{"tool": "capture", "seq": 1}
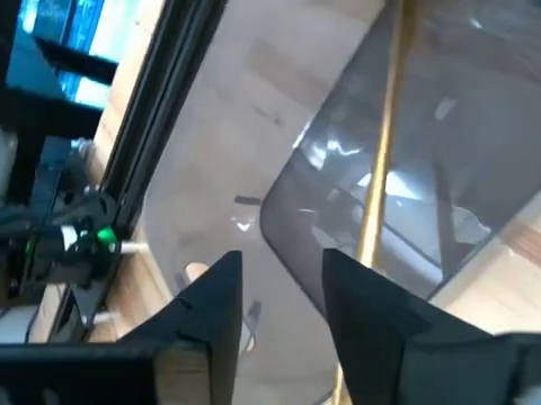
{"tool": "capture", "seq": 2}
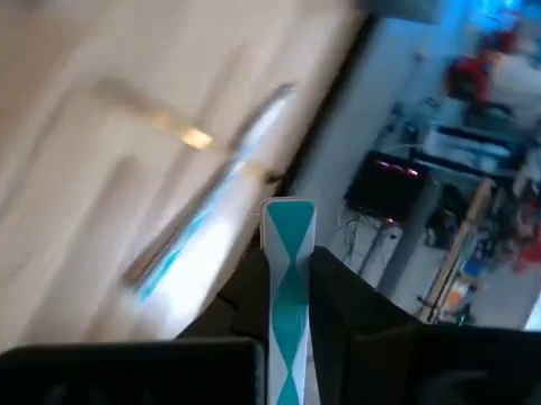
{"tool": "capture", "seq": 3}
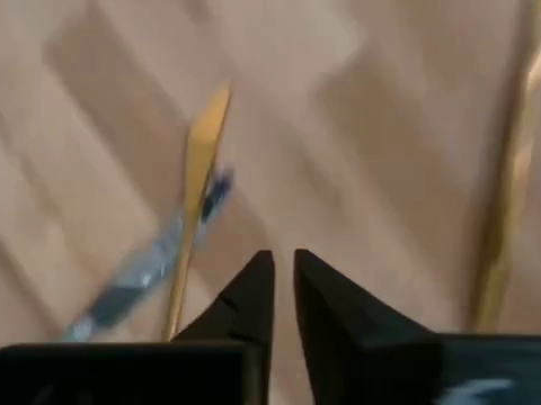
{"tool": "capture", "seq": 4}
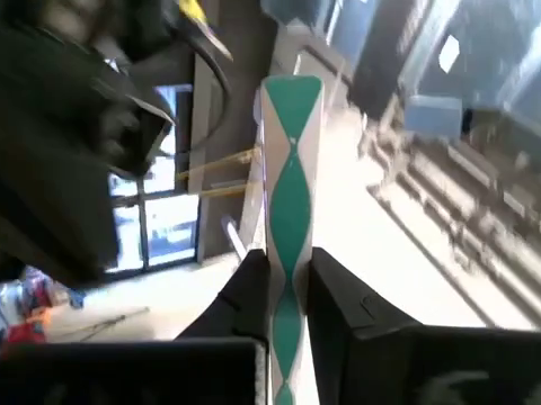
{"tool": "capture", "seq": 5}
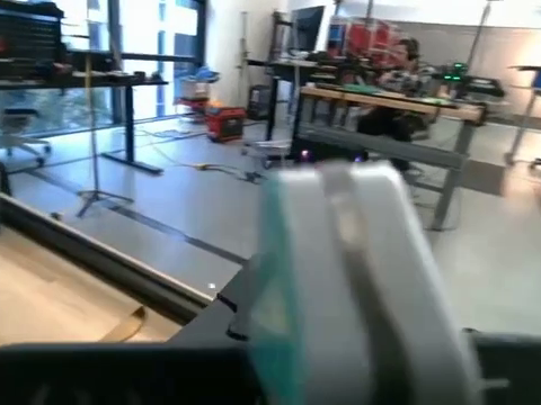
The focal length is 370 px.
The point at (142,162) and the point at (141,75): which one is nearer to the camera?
The point at (141,75) is nearer.

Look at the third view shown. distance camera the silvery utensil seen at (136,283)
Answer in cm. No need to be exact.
It's roughly 20 cm from the lens.

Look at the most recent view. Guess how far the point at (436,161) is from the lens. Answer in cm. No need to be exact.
Maybe 267 cm.

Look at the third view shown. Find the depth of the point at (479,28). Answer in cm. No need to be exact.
Its depth is about 16 cm.

